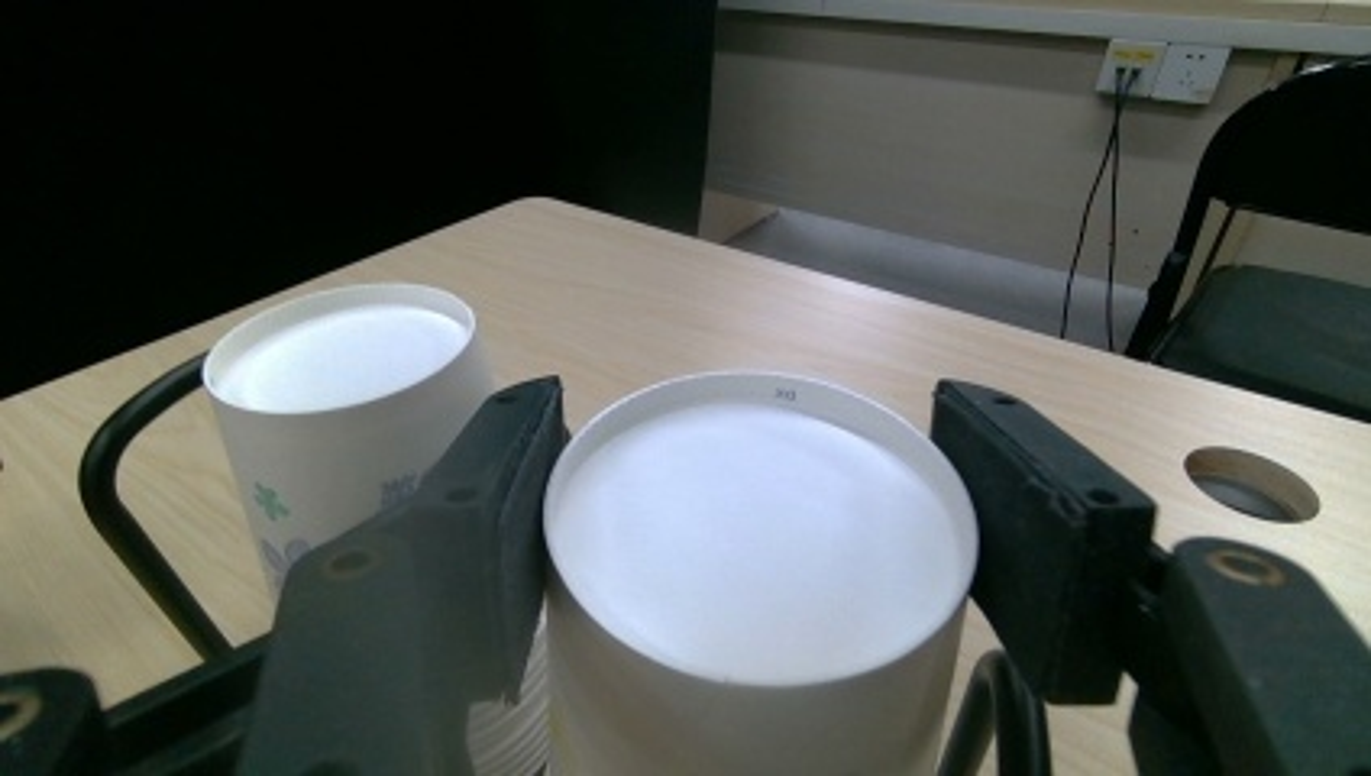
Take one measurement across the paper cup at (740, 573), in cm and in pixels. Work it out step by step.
Physical size ~ 4.6 cm
Opposite edges: (554, 573), (971, 573)
Size in pixels = 971 - 554 = 417 px
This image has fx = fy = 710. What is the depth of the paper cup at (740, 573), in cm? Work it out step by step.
Distance from the camera = focal length * physical size / size in pixels = 710 * 4.6 / 417 = 7.8 cm
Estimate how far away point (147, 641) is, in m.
0.254
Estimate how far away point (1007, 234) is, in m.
1.442
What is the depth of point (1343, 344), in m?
0.840
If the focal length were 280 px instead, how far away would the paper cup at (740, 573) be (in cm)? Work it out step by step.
Distance from the camera = focal length * physical size / size in pixels = 280 * 4.6 / 417 = 3.1 cm
